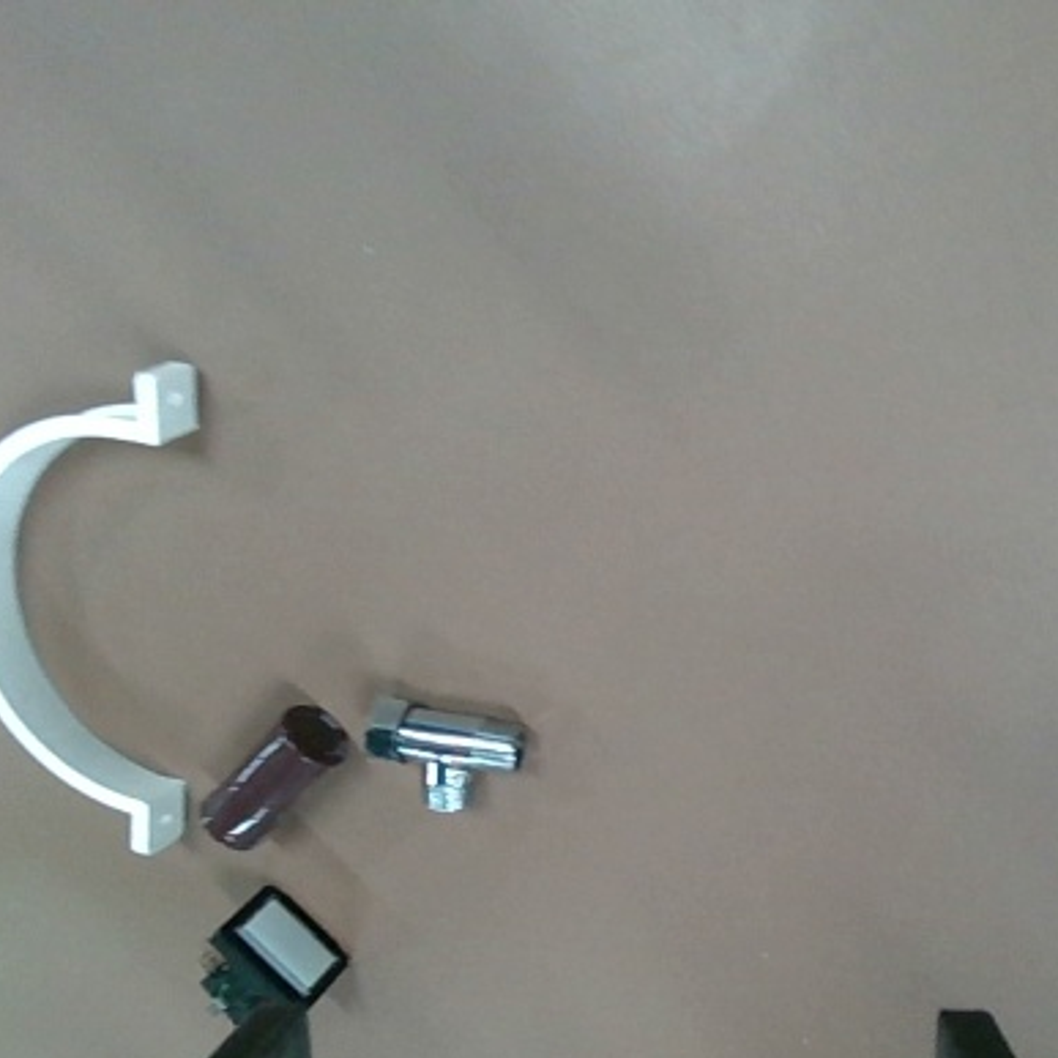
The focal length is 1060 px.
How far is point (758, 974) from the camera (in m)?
0.42
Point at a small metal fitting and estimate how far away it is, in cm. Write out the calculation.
Position in the image: (457, 744)
Opposite edges: (366, 744), (502, 773)
Span in pixels = √((502 − 366)² + (773 − 744)²) = 139 px
Physical span ≈ 5.3 cm
Depth = focal length × physical span / span in pixels = 1060 × 5.3 / 139 = 40.4 cm
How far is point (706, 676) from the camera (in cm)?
38.9
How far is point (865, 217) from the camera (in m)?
0.33
